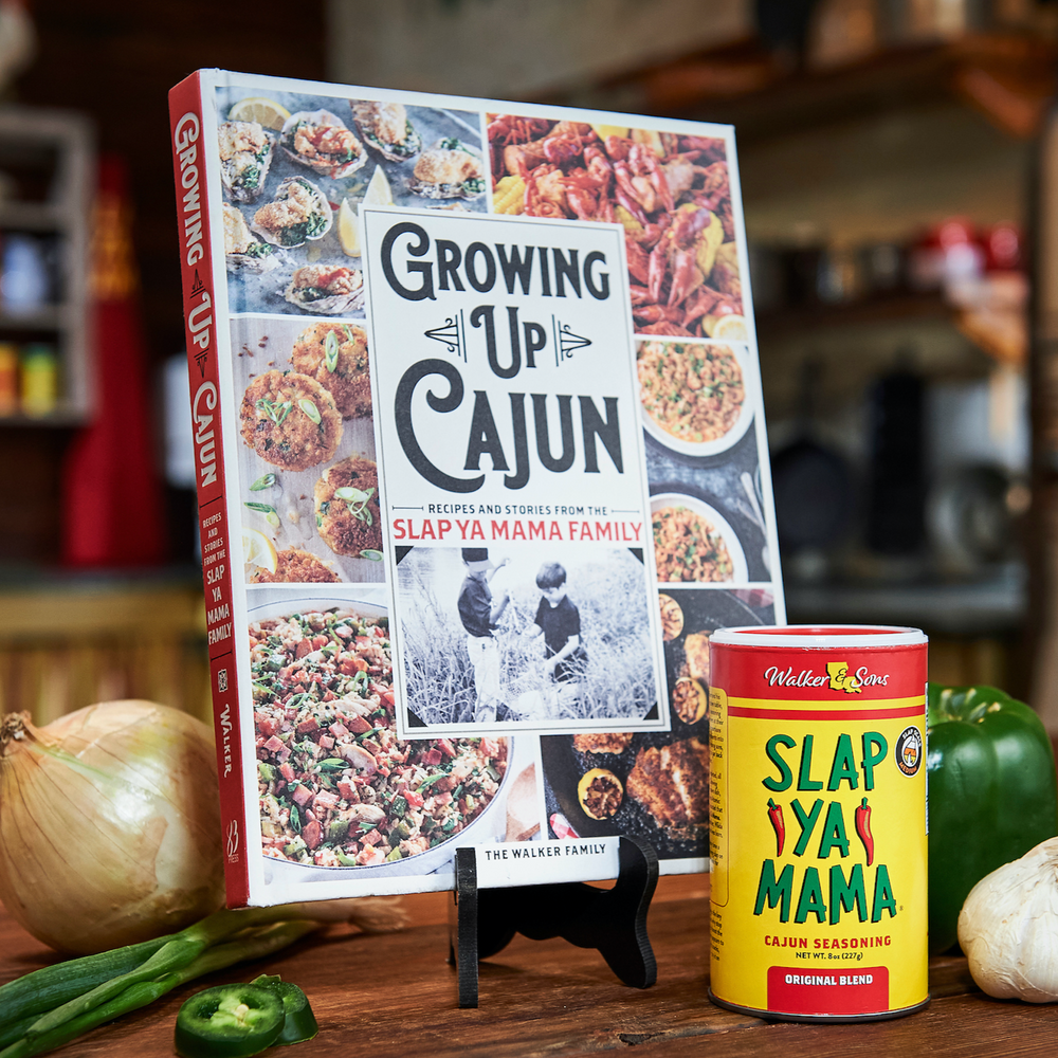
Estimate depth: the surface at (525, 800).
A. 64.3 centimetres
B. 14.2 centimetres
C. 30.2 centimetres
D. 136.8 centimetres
A
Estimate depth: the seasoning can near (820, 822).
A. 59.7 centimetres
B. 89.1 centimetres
A
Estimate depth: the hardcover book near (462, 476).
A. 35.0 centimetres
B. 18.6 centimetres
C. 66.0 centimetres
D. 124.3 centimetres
C
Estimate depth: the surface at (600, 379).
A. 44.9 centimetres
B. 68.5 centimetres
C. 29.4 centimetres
B
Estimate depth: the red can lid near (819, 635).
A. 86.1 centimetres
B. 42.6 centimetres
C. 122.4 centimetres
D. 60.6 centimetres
D
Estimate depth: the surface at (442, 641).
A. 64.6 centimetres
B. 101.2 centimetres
A
